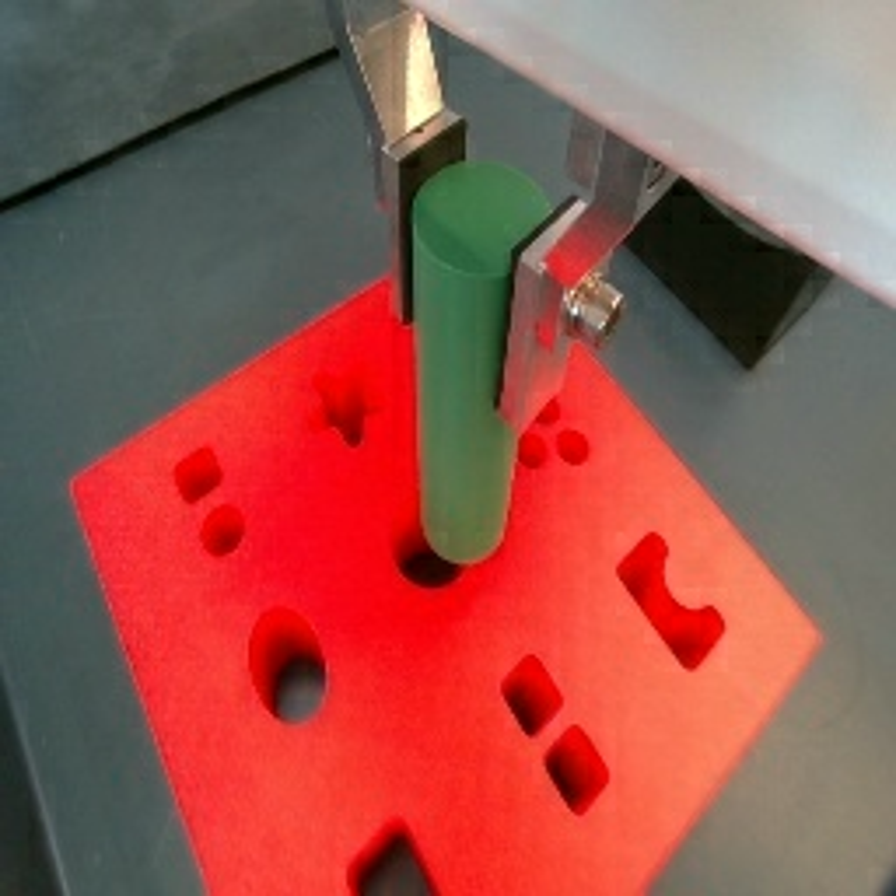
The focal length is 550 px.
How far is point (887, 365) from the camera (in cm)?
35.1
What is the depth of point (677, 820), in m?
0.192
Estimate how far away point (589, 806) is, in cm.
19.3
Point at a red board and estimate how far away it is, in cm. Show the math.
Pixel: (558, 712)
Edges: (178, 801), (685, 470)
Size in pixels = sqrt((685 - 178)^2 + (801 - 470)^2) = 605 px
Real size ≈ 22.8 cm
Distance = focal length * real size / size in pixels = 550 * 22.8 / 605 = 20.7 cm
